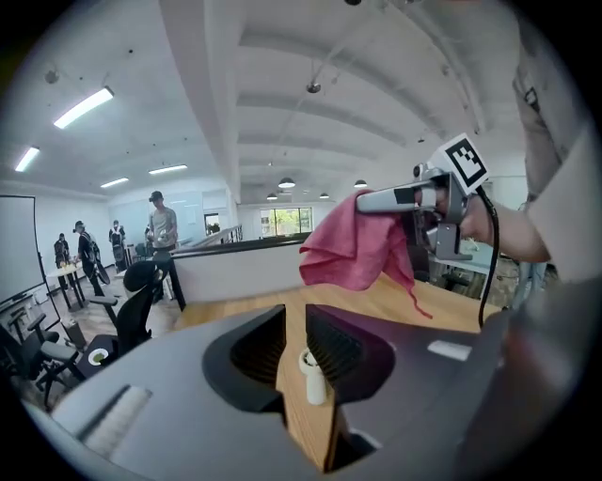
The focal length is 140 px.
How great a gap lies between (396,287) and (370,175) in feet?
21.59

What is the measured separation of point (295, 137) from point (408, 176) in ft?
13.86

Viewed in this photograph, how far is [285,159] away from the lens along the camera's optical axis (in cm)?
527.6

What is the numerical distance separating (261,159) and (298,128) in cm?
200.2

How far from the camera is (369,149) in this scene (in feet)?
16.21

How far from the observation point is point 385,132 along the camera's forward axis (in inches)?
142.54

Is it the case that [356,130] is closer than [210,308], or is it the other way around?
[210,308]

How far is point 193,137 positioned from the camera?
2940 millimetres

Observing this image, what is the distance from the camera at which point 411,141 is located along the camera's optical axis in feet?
12.07

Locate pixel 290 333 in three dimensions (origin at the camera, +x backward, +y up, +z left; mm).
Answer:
(-424, -325, 24)

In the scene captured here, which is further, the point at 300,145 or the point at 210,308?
the point at 300,145

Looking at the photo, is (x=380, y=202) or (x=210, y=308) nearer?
(x=380, y=202)

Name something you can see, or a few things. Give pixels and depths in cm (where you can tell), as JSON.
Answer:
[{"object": "fan", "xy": [311, 375]}, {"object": "cloth", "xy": [352, 246], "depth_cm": 18.0}]

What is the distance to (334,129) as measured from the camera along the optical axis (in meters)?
3.71

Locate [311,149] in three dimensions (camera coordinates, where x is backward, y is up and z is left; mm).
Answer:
(-4714, 3256, -535)

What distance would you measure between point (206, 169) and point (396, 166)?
714.6 centimetres

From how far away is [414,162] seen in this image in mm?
3801

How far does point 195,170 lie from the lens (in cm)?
419.6
